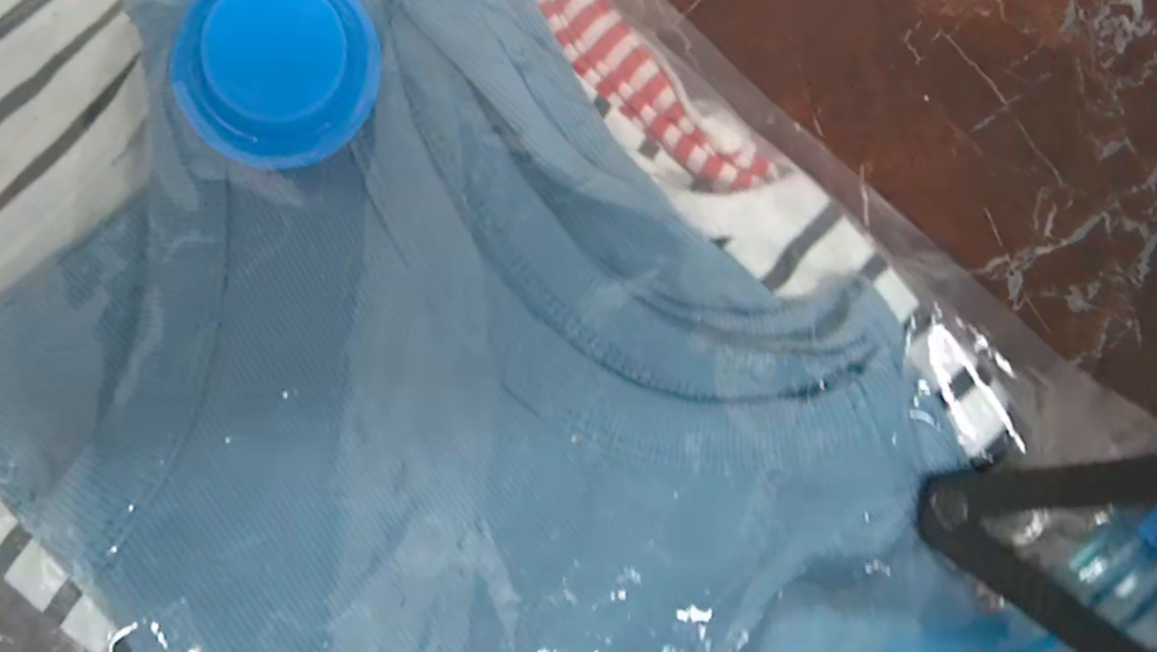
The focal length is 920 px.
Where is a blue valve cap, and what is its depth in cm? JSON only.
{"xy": [276, 59], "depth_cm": 24.2}
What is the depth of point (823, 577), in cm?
24.7
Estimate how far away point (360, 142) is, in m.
0.259
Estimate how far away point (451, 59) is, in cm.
27.3
